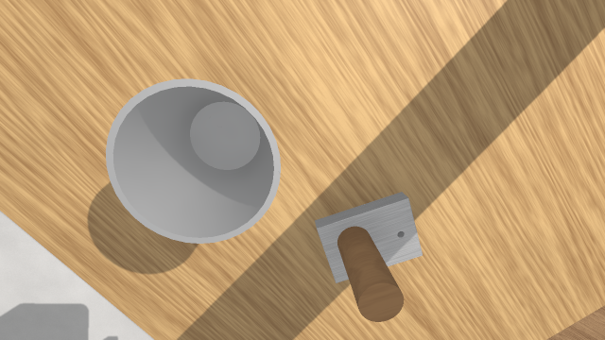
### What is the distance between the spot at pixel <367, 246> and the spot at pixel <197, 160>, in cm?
12.2

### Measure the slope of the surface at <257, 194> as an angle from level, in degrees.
81

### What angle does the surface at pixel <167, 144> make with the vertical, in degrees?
9

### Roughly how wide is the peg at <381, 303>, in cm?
2.4

